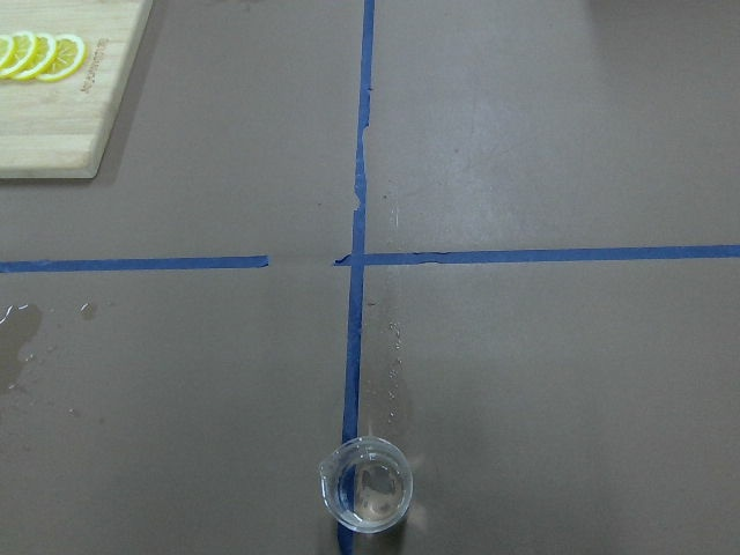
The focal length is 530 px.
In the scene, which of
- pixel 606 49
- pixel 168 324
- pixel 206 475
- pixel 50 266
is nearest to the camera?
pixel 206 475

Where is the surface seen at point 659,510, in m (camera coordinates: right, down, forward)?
(0.178, 0.145, 0.330)

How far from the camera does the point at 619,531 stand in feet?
1.073

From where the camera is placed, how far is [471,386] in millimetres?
371

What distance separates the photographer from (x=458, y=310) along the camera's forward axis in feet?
1.296

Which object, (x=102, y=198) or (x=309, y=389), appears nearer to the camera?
(x=309, y=389)

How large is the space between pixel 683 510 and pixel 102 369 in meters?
0.407

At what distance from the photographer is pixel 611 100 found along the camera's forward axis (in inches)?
18.27

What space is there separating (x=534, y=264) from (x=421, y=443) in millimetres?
158

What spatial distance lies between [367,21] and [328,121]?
129 mm

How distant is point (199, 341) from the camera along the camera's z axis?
402 mm

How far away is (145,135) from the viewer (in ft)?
1.616

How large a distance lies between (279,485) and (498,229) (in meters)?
0.247

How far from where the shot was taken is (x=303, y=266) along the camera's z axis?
421mm

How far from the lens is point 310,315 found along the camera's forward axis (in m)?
0.404

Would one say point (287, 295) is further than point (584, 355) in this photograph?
Yes

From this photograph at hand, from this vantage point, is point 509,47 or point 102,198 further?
point 509,47

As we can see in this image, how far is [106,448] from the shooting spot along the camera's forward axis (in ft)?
1.230

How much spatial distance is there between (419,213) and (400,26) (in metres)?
0.214

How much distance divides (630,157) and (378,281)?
0.232 m

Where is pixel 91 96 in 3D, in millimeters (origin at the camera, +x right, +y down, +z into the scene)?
(-259, -166, 495)

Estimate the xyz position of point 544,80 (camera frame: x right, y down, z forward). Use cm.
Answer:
(15.5, -17.5, 48.0)

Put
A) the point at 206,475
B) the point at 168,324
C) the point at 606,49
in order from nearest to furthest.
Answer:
the point at 206,475 → the point at 168,324 → the point at 606,49
